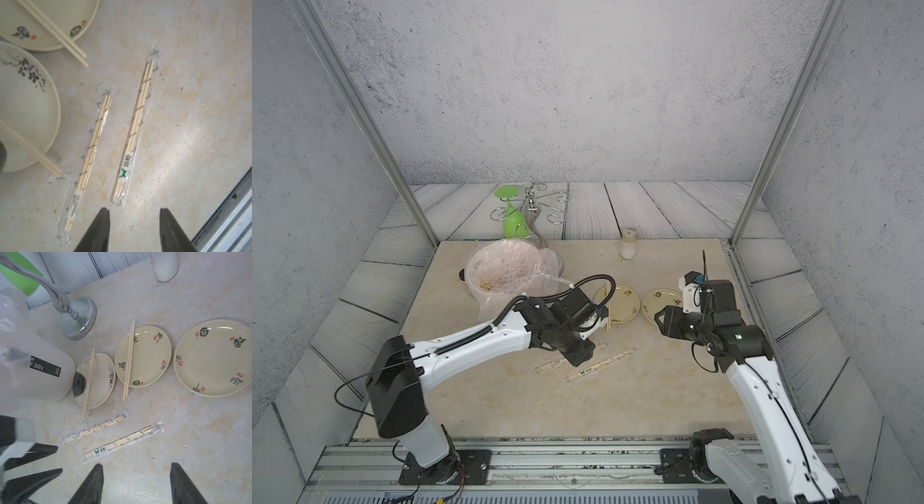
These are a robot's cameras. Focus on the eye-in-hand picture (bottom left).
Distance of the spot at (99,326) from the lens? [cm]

Approximately 46.9 cm.

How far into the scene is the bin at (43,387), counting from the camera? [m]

Estimated at 0.377 m.

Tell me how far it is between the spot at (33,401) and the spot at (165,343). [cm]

~50.9 cm

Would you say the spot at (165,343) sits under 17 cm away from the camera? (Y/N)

N.

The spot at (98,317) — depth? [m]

That's 0.483 m.

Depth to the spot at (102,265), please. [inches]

Looks like 20.0 in.

